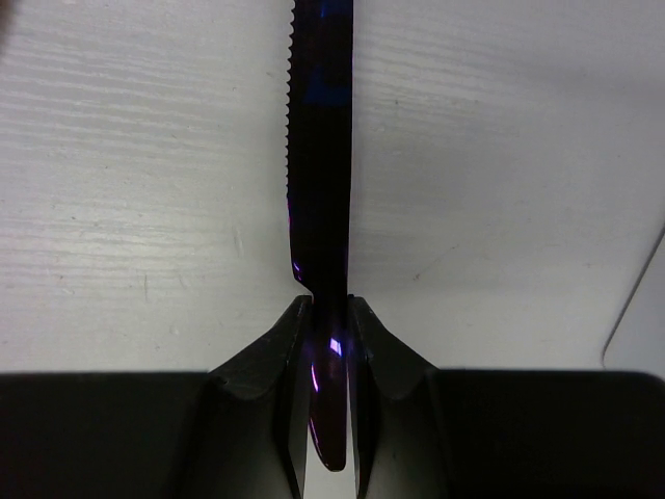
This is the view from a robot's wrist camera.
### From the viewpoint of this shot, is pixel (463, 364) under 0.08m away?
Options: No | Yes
No

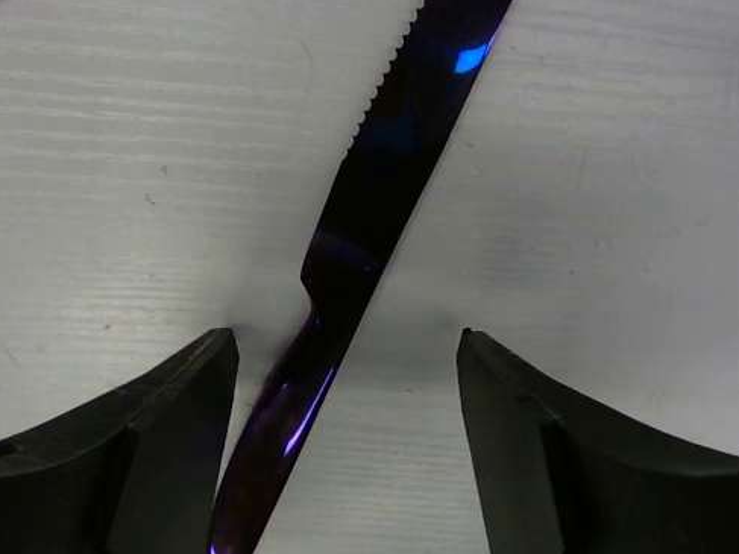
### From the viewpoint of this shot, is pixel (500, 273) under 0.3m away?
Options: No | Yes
Yes

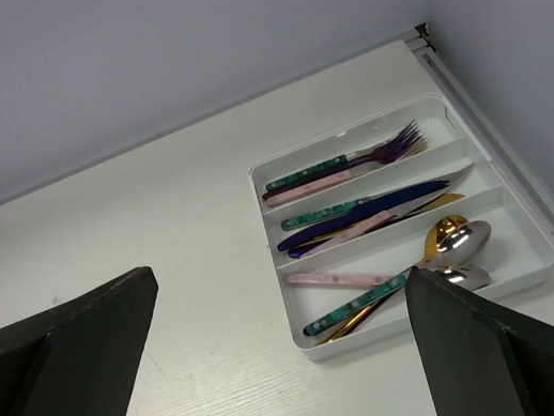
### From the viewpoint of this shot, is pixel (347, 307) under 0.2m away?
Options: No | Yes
No

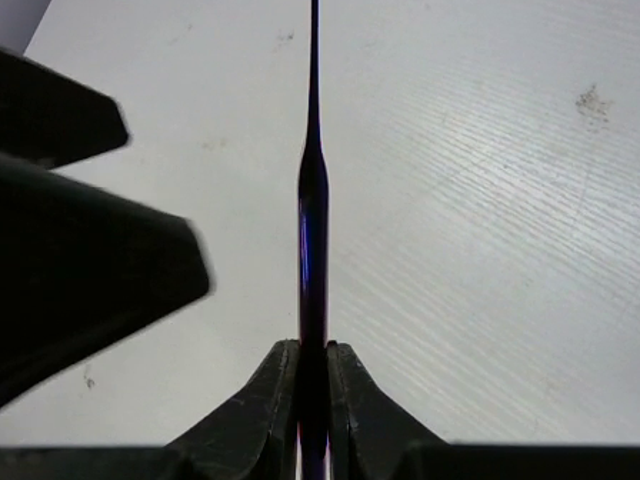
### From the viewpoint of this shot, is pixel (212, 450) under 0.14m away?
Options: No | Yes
Yes

